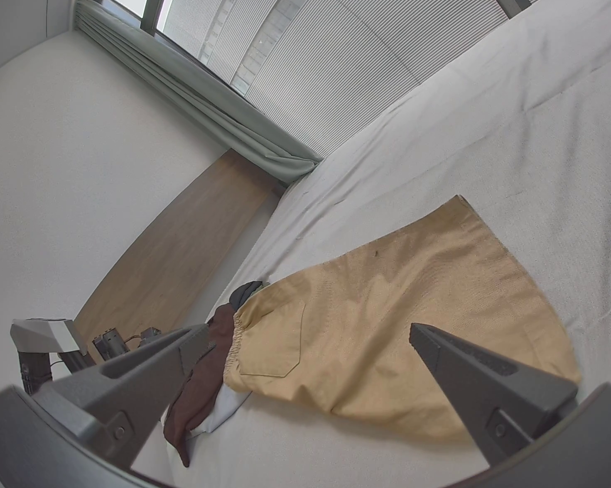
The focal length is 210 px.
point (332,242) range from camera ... 47 centimeters
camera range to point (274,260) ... 67 centimeters
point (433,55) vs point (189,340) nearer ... Point (189,340)
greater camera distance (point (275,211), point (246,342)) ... Point (275,211)
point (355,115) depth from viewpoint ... 99 centimeters
